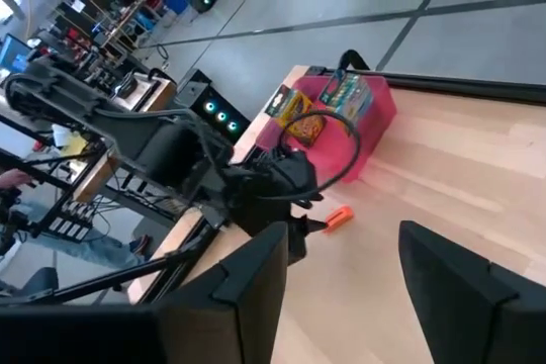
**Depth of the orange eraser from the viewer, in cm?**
51.8 centimeters

